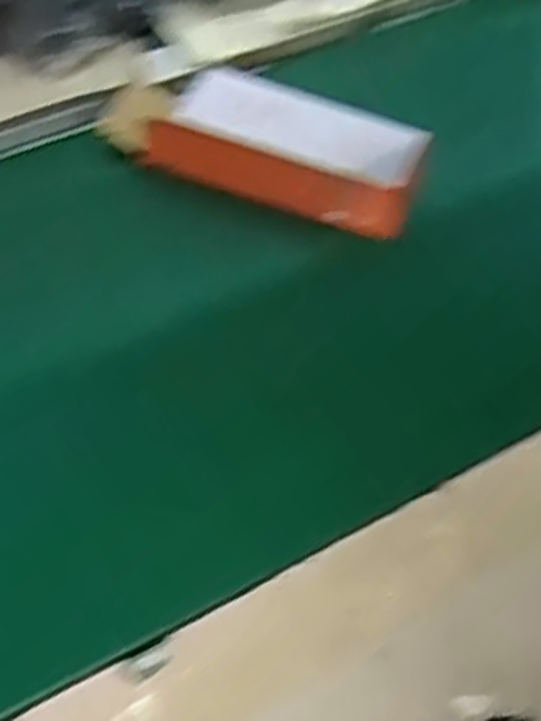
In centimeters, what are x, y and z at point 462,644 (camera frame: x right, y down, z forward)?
(10.9, 15.9, 57.2)

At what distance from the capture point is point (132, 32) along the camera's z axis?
81.1cm

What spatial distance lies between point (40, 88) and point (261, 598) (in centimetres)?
45.3

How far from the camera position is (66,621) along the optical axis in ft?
3.581

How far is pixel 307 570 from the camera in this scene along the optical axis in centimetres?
57.8

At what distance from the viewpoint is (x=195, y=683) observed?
55.1 centimetres

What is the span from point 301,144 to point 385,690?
1.187 feet

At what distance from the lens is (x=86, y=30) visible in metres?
0.798

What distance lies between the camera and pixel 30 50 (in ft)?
2.622

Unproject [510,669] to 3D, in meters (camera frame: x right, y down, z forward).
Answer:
(0.136, 0.172, 0.568)

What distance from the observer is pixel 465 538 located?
0.601 m

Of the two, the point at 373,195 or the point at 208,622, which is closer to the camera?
the point at 208,622

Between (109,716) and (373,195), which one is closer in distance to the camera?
(109,716)

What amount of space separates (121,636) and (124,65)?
23.55 inches

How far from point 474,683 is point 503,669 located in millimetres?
20

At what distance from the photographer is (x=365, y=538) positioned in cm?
59.3

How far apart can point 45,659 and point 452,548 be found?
0.638m

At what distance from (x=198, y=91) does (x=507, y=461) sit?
0.345m

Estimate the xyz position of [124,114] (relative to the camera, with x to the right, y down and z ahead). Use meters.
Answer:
(-0.110, -0.187, 0.756)

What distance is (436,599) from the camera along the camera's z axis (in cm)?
58.3
